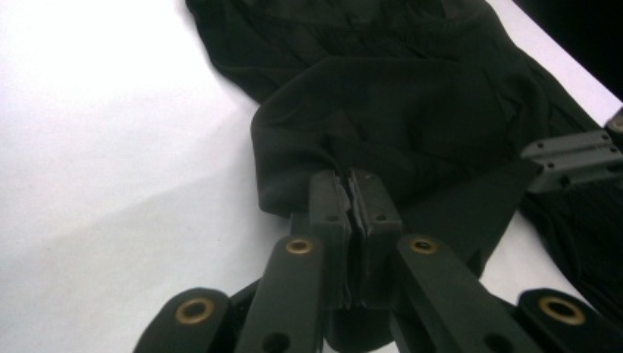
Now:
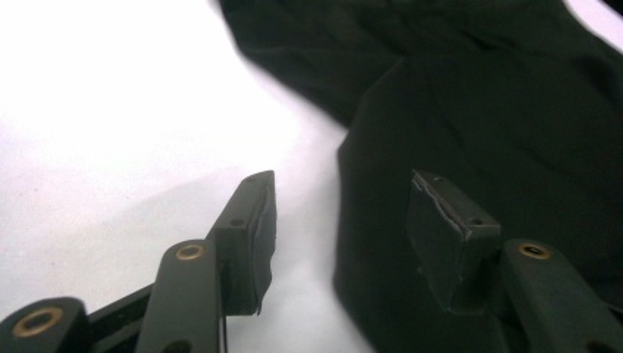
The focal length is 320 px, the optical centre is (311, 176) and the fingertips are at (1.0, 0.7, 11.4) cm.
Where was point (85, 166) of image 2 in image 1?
[75, 167]
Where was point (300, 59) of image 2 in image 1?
[265, 74]
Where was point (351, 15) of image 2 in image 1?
[314, 34]
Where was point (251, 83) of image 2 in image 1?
[218, 92]
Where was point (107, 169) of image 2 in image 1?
[95, 170]
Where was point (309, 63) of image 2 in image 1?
[272, 78]
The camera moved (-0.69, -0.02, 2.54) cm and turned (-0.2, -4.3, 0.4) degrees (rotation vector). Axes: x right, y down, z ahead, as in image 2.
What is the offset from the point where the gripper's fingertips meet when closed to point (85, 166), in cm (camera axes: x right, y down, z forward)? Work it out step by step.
In image 1: (75, 167)
Lens distortion: small
With the camera's turn undone = (75, 167) rotated by (0.2, 4.3, -0.4) degrees = (110, 168)
Parallax in x = 110 − 85 = 25 px
Pixels from centre = 110 − 311 = -201 px
Depth = (focal length × move right − pixels from centre × move ahead) ÷ parallax = (320 × (-0.69) − (-201) × 2.54) ÷ 25 = (-220.8 − (-510.54)) ÷ 25 = 289.74 ÷ 25 = 11.6 cm
Right of the camera = (x − centre x) × depth ÷ focal length = (85 − 311) × 11.6 ÷ 320 = -8.2 cm
Down from the camera = (y − centre y) × depth ÷ focal length = (166 − 176) × 11.6 ÷ 320 = -0.4 cm
Offset = (right, down, depth) − fingertips = (-8.2, -0.4, 11.6) − (1.0, 0.7, 11.4) = (-9.2, -1.1, 0.2) cm
Would the fingertips close on that exact spot? no
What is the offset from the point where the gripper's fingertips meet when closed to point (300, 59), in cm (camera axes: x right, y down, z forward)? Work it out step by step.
In image 1: (265, 74)
Lens distortion: small
With the camera's turn undone = (265, 74) rotated by (0.2, 4.3, -0.4) degrees = (289, 74)
Parallax in y = 74 − 59 = 15 px
Pixels from centre = 74 − 176 = -102 px
Depth = (focal length × move down − pixels from centre × move ahead) ÷ parallax = (320 × (-0.02) − (-102) × 2.54) ÷ 15 = (-6.4 − (-259.08)) ÷ 15 = 252.68 ÷ 15 = 16.8 cm
Right of the camera = (x − centre x) × depth ÷ focal length = (300 − 311) × 16.8 ÷ 320 = -0.6 cm
Down from the camera = (y − centre y) × depth ÷ focal length = (59 − 176) × 16.8 ÷ 320 = -6.1 cm
Offset = (right, down, depth) − fingertips = (-0.6, -6.1, 16.8) − (1.0, 0.7, 11.4) = (-1.6, -6.8, 5.4) cm
Would the fingertips close on that exact spot? no
